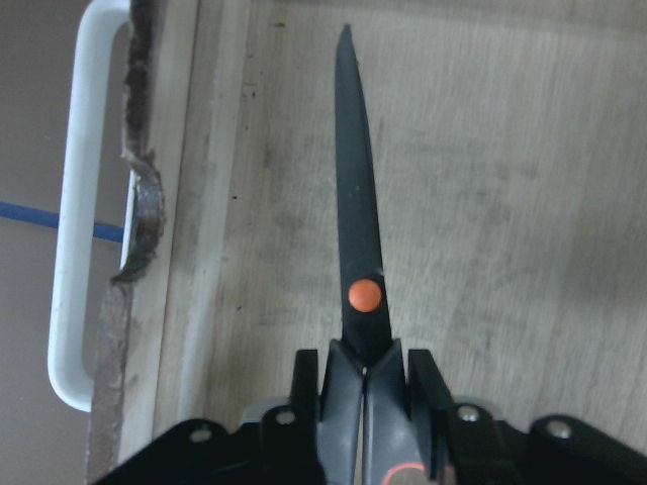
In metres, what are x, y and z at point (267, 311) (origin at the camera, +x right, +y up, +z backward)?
(-0.028, -0.033, -0.218)

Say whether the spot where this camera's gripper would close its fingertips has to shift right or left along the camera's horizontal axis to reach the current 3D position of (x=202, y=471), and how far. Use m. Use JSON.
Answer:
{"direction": "left", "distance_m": 0.038}

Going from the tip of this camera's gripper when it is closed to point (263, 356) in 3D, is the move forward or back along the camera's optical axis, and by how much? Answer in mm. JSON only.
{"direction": "forward", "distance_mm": 58}

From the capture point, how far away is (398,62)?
0.206 meters

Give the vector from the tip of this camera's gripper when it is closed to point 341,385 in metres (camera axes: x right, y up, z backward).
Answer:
(-0.008, 0.014, 0.017)

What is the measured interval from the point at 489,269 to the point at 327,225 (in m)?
0.076

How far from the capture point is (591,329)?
21.2cm

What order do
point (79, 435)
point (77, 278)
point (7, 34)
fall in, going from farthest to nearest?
point (79, 435) > point (7, 34) > point (77, 278)

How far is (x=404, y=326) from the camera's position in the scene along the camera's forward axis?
0.703ft

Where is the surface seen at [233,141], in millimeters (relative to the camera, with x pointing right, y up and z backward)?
(-43, 45, -210)

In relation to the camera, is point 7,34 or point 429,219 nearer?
point 429,219

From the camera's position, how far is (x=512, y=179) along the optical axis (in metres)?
0.207

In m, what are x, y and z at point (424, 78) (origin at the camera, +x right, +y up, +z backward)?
(0.042, 0.072, -0.206)

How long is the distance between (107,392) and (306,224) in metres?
0.104

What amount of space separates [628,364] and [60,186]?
340mm

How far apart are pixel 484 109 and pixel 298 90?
3.25 inches

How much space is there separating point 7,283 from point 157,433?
0.640ft

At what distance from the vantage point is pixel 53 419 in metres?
0.320

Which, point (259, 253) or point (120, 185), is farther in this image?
point (120, 185)

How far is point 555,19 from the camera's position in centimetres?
20.1

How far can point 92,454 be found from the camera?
15.9cm

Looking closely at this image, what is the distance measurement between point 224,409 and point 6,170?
220mm

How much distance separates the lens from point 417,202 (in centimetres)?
21.0

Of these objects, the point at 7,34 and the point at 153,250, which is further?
the point at 7,34

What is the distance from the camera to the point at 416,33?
20.4cm

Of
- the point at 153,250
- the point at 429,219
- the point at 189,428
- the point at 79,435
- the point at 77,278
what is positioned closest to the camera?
the point at 189,428

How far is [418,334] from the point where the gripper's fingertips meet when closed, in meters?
0.063
